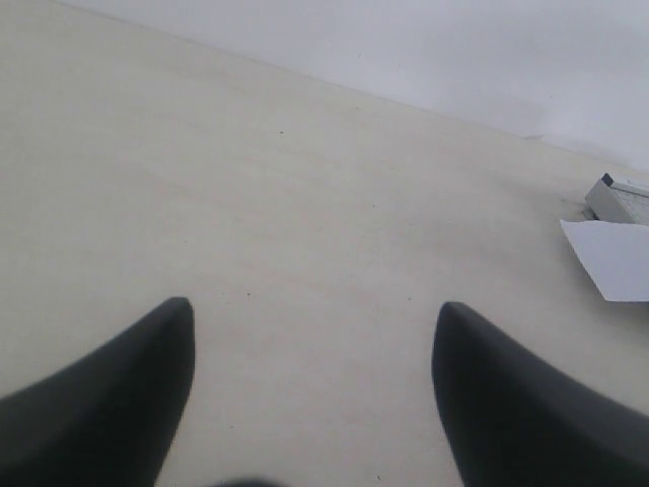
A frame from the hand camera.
The straight-line distance between the gripper tips and the paper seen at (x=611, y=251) is 17.6 inches.
